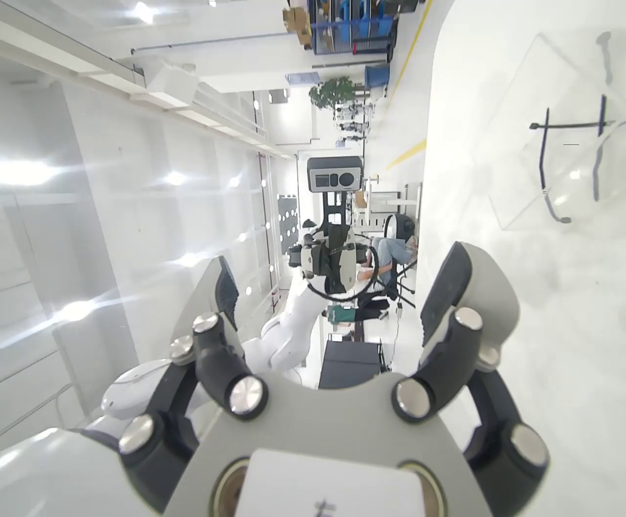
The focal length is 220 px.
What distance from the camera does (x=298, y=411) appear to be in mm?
58

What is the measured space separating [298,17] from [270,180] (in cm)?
376.7

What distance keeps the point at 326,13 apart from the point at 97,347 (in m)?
6.689

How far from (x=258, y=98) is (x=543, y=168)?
7.614m

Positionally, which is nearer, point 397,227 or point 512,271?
point 512,271

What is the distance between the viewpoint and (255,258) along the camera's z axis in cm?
630.7

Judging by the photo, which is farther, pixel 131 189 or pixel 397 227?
pixel 131 189

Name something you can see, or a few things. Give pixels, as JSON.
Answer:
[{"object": "zip ties", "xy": [567, 125]}, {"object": "clear sheet", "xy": [519, 161]}]

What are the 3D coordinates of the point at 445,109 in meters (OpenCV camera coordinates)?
(0.196, -0.227, 0.374)

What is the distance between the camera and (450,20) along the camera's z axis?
37.1cm

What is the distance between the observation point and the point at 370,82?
4720 mm

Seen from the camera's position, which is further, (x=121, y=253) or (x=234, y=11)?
(x=234, y=11)

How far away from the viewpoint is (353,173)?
249 millimetres

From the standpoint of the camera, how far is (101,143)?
11.204ft

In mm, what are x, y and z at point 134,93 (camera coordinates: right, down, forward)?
(-3554, -2672, 3926)

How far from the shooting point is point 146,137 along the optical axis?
12.995 feet

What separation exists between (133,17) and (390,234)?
5.506 meters

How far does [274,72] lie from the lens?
4.573 m
